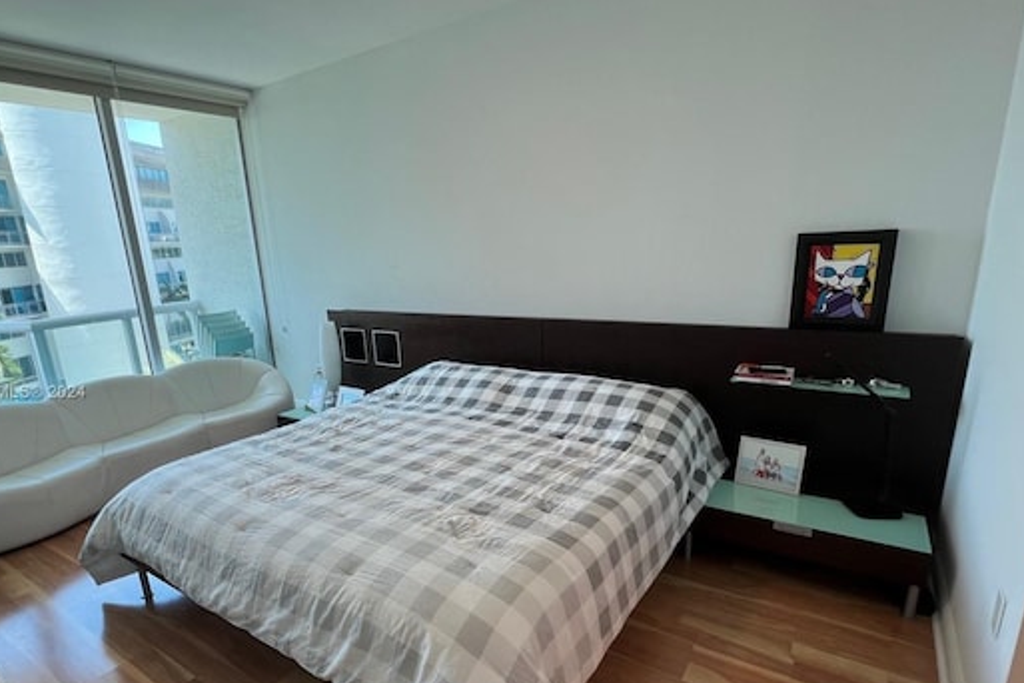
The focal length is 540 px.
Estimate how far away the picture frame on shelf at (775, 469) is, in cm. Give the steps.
Opposite edges: (736, 460), (804, 471)
True size ≈ 30.3 cm
Size in pixels = √((804 − 736)² + (471 − 460)²) = 69 px
Distance from the camera = focal length × true size ÷ size in pixels = 540 × 30.3 ÷ 69 = 237.1 cm
